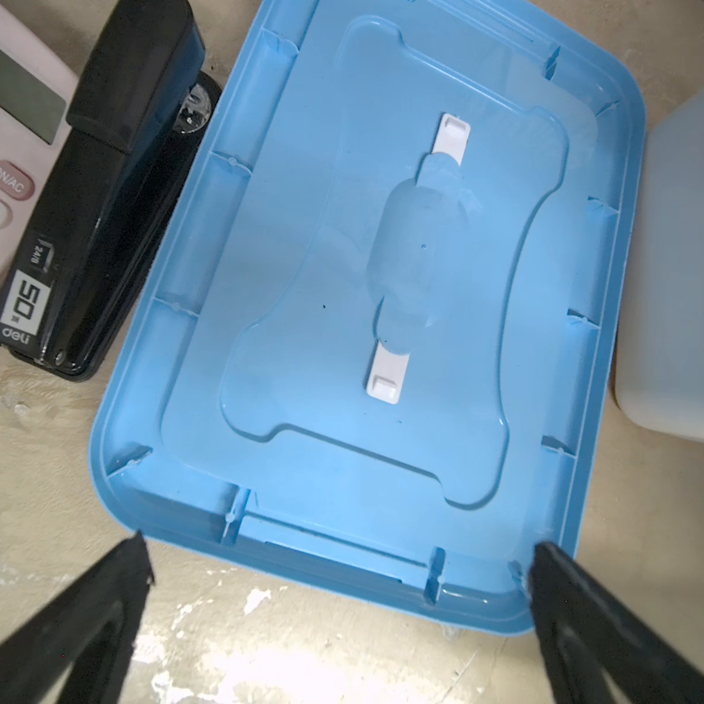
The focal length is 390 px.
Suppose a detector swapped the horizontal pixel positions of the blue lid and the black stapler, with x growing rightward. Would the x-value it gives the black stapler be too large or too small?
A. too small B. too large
B
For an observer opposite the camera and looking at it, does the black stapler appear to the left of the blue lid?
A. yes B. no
B
